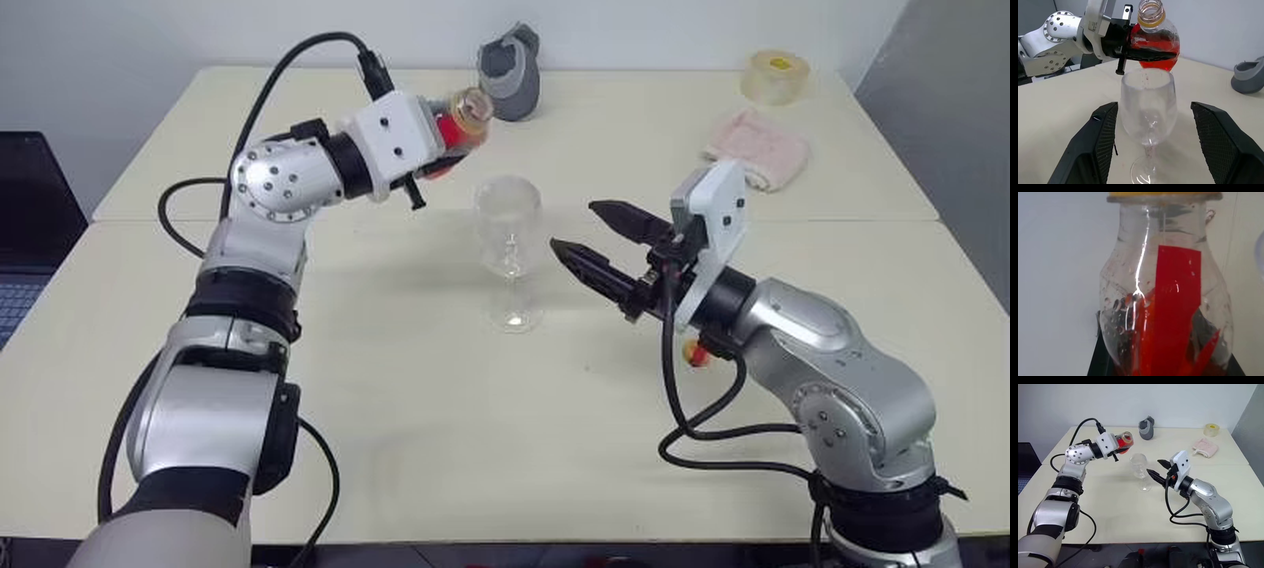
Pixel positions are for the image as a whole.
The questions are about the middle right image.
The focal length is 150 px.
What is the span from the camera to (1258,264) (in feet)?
0.857

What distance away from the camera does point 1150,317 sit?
0.230 feet

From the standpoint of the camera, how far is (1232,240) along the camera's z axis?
345mm

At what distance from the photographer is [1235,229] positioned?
35.2cm

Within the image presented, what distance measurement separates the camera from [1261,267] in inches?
10.07

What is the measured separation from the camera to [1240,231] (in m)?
0.339

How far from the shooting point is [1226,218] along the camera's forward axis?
0.366m

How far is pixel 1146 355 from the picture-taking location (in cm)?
5.5
